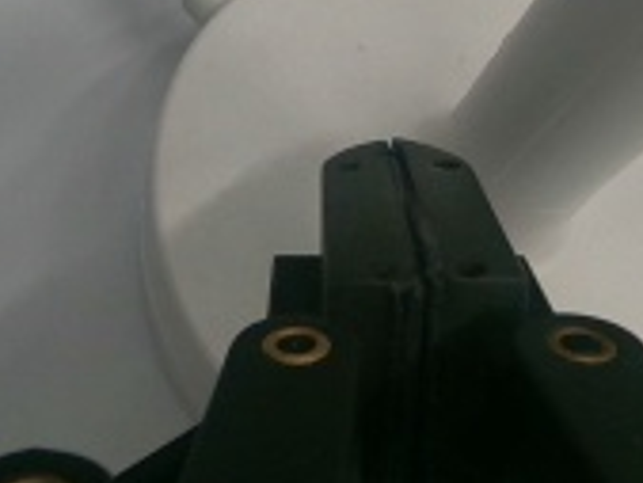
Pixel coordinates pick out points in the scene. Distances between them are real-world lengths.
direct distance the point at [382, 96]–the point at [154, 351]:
2 inches
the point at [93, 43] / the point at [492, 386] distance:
4 inches
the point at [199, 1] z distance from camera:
6 inches
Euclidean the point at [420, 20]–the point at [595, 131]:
2 inches
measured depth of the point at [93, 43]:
6 inches
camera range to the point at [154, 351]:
5 inches
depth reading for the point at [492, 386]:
3 inches
